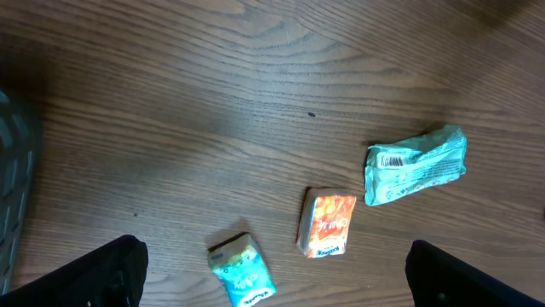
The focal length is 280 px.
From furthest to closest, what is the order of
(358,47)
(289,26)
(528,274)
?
(528,274) → (358,47) → (289,26)

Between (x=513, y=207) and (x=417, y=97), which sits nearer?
(x=417, y=97)

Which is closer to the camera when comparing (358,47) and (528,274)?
(358,47)

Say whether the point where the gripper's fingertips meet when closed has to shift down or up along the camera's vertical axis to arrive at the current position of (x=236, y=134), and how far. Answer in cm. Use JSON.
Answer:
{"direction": "up", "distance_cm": 5.4}

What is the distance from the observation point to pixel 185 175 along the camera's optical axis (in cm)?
27.3

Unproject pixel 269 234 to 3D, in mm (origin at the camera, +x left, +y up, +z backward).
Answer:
(5, -92, -317)

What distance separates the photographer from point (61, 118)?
0.232m

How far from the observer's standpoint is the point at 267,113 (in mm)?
280

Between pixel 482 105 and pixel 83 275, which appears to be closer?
pixel 83 275

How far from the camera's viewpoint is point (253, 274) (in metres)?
0.287

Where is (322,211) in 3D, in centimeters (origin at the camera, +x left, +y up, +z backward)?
(-5.2, -6.1, -29.7)

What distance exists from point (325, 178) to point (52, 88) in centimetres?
27.2

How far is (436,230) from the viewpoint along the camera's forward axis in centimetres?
38.9

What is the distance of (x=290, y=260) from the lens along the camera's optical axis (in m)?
0.334

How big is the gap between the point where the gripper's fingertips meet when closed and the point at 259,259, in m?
0.209

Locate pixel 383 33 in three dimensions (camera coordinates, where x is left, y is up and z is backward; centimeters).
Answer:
(-11.7, 12.8, -29.2)

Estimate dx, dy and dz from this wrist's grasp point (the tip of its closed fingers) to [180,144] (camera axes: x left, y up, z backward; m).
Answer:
(0.089, 0.043, -0.169)

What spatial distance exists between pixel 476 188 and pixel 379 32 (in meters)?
0.269

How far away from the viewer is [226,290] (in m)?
0.292

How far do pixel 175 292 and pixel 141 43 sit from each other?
0.257 m

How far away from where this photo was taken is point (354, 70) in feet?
0.964

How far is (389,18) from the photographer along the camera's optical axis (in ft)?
0.951

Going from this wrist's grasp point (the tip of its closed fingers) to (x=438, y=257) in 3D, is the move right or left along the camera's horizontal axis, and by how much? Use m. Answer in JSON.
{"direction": "right", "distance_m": 0.049}

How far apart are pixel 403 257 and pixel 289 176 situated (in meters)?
0.218

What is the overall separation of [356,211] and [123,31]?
308 millimetres

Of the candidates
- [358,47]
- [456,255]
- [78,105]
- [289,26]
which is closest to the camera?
[78,105]

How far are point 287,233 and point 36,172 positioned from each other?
25.0 cm
